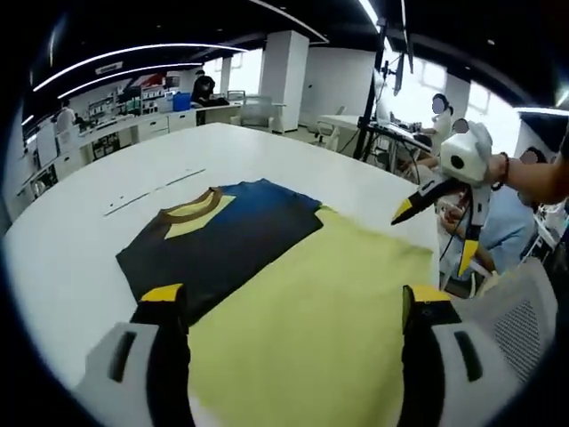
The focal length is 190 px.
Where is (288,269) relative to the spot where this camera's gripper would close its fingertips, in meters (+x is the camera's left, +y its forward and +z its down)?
(0.003, 0.106, 0.025)

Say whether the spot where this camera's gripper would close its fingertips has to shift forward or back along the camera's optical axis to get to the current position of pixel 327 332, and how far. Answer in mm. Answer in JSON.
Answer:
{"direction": "forward", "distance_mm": 40}

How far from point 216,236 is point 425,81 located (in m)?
4.673

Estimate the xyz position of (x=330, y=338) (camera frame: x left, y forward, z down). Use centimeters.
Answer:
(-3.8, 15.8, 13.3)

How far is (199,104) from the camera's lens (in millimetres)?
2100

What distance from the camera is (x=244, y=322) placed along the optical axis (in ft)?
0.535

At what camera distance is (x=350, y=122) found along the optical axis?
75.29 inches

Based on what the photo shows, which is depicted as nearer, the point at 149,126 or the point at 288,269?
the point at 288,269

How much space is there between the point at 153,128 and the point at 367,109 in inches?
85.60

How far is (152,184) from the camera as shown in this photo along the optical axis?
0.357 metres

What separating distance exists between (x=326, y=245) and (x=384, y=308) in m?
0.125

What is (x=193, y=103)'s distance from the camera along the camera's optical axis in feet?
6.688

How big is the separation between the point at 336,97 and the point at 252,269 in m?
5.148

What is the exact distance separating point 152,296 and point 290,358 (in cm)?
13.4

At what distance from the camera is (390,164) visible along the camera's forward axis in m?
1.751

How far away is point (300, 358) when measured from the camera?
0.452 ft

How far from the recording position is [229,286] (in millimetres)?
194

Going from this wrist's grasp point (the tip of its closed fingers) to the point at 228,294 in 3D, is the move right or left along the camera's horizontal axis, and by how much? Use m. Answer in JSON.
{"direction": "left", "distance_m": 0.070}

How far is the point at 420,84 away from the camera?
8.707 feet

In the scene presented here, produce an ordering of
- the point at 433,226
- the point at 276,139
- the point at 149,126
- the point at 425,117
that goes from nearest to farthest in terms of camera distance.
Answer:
the point at 433,226 < the point at 276,139 < the point at 149,126 < the point at 425,117

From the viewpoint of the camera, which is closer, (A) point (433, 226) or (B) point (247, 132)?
(A) point (433, 226)

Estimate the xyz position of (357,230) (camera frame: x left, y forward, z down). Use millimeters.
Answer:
(-111, 310, 37)

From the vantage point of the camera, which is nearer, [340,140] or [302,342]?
[302,342]

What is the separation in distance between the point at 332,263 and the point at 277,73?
4646mm

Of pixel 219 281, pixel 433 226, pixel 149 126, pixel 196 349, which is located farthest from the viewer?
pixel 149 126

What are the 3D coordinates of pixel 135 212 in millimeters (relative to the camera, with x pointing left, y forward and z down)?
(308, 272, 6)

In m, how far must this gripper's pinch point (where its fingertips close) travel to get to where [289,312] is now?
0.082
